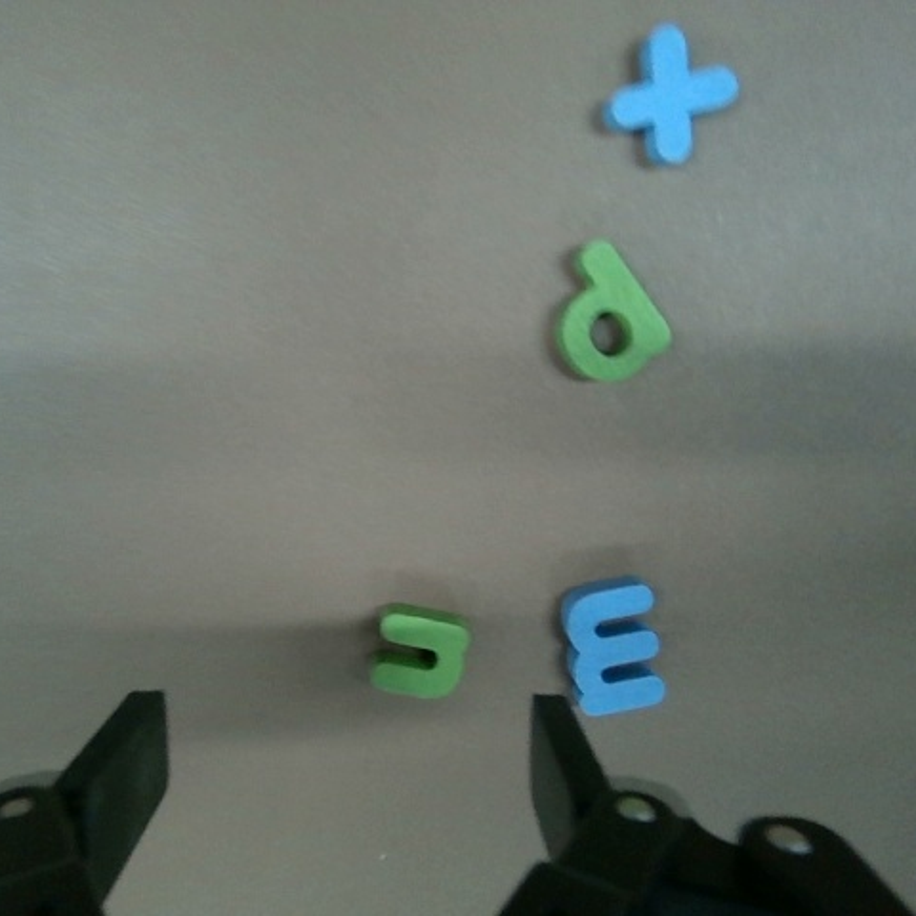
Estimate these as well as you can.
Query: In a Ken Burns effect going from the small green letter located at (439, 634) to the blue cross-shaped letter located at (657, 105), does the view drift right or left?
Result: Right
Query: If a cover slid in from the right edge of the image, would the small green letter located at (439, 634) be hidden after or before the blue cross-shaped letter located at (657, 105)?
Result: After
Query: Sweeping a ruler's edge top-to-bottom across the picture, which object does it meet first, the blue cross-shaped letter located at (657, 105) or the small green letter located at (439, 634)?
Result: The blue cross-shaped letter
